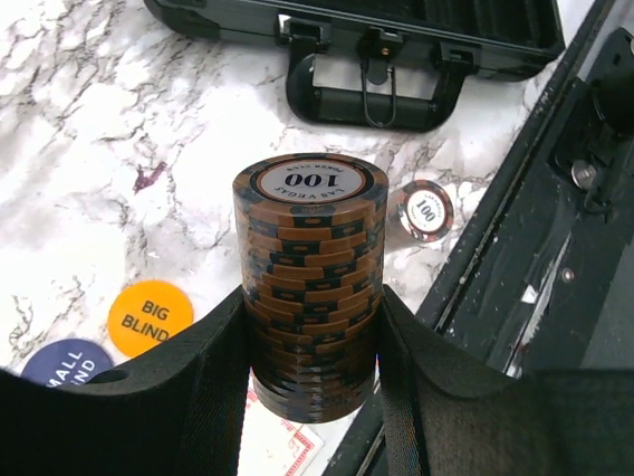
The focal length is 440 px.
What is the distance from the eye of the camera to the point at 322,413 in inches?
4.97

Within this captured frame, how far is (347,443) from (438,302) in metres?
0.12

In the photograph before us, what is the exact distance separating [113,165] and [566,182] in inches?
14.91

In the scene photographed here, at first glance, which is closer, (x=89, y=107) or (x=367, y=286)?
(x=367, y=286)

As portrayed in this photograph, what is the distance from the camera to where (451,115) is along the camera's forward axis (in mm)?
371

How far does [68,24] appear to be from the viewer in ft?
0.97

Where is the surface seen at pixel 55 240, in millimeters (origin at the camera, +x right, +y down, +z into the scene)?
(-158, 2, 269)

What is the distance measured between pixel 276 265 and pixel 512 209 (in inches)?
12.79

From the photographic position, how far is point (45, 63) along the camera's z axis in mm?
286

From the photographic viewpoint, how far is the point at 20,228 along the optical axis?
26.5 cm

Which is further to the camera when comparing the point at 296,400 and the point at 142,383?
the point at 296,400

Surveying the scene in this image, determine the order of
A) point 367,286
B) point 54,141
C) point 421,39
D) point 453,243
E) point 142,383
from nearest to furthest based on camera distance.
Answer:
point 142,383 → point 367,286 → point 54,141 → point 421,39 → point 453,243

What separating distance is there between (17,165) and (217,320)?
0.766 ft

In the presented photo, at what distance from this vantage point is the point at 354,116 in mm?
323

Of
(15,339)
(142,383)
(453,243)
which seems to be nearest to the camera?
(142,383)

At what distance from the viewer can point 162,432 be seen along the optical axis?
0.07 meters

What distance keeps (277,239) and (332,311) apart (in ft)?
0.08

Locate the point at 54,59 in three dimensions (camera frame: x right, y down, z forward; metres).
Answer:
(-0.170, -0.115, 0.288)

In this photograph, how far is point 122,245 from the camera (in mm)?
279

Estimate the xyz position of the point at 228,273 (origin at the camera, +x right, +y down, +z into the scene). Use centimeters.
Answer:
(-5.9, 2.3, 29.4)

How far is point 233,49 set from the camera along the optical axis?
1.067 ft

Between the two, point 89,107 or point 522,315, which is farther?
point 522,315

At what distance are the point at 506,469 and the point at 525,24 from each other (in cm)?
41.2
